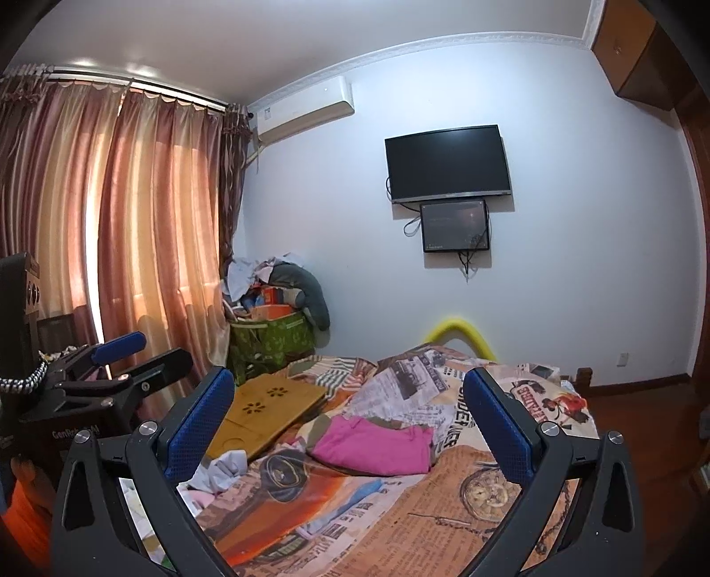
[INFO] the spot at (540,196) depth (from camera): 1.22 m
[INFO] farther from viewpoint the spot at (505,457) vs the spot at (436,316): the spot at (436,316)
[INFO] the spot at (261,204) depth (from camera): 2.16 m
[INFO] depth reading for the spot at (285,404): 0.88 m
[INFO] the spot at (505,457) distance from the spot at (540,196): 1.68 m
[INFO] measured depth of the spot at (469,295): 1.52 m
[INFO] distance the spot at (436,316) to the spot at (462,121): 1.26 m
